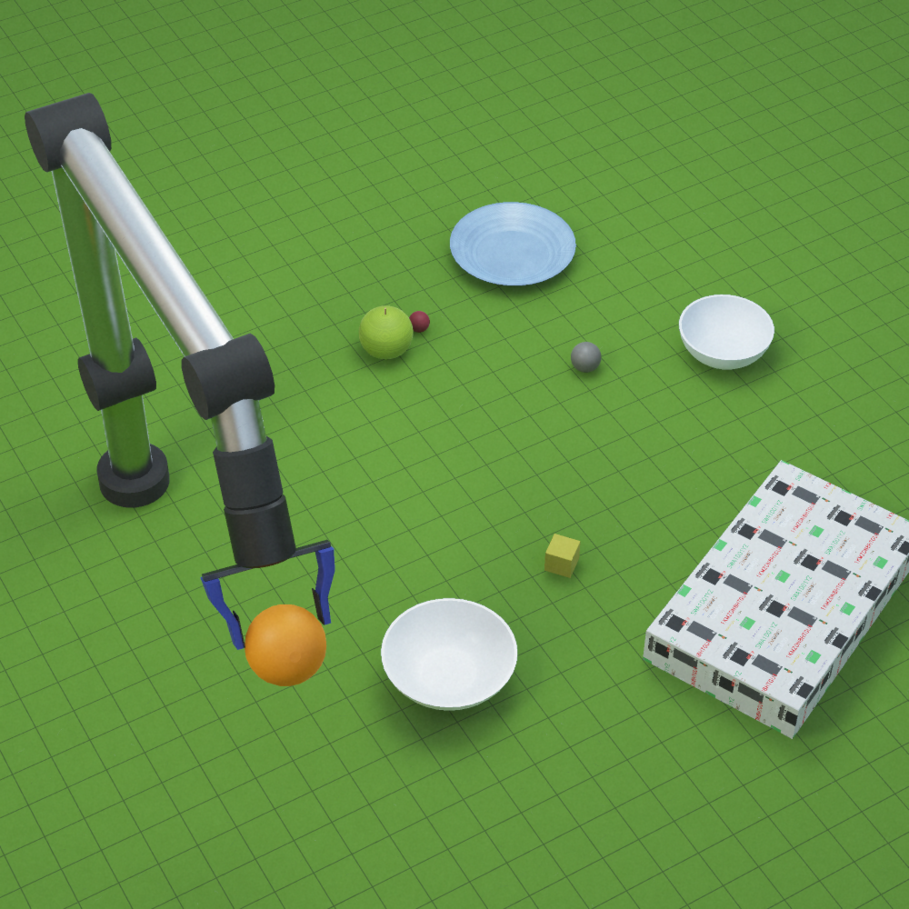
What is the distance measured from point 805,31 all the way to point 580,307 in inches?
28.93

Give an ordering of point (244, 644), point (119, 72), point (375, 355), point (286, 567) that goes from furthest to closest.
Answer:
1. point (119, 72)
2. point (375, 355)
3. point (286, 567)
4. point (244, 644)

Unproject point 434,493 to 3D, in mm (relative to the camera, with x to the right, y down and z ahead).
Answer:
(-24, 48, 2506)

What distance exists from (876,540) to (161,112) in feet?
4.194

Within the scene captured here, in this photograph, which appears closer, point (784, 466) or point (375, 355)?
point (784, 466)

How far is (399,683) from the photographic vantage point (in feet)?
7.489

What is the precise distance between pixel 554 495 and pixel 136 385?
52.8 cm

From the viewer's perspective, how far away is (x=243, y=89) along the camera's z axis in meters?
3.057

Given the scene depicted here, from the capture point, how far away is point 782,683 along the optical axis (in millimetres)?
2244

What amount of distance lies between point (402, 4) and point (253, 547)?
1.434 meters

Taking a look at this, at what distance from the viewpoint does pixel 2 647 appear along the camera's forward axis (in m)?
2.340

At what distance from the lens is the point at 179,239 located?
2824 millimetres

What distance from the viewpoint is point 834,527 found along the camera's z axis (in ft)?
7.870

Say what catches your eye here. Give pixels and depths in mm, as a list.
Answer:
- ball (585, 356): 2622 mm
- box (782, 598): 2325 mm

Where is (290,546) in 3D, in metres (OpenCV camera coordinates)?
(-0.165, 0.093, 2.042)

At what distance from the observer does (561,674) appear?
231.9 centimetres

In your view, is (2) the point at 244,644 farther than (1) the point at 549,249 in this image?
No

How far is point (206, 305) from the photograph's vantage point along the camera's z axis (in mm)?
2024
